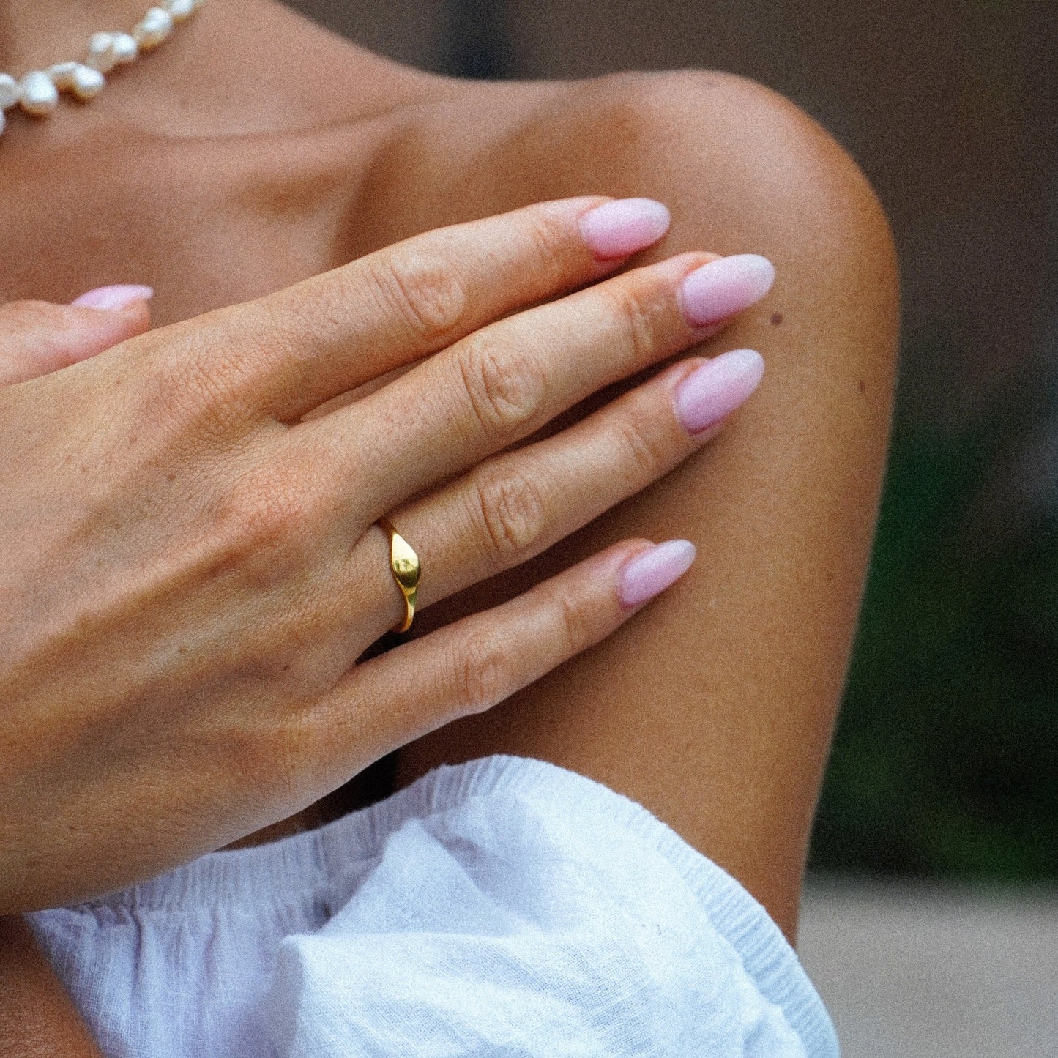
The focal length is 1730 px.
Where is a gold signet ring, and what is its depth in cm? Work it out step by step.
Pixel: (403, 572)
Endpoints: (387, 520), (411, 627)
Apparent span = √((411 - 387)² + (627 - 520)²) = 110 px
Actual span ≈ 1.8 cm
Distance = focal length · actual span / apparent span = 1730 · 1.8 / 110 = 28.3 cm
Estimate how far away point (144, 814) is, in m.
0.277
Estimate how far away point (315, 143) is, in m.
0.365
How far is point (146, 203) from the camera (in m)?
0.353
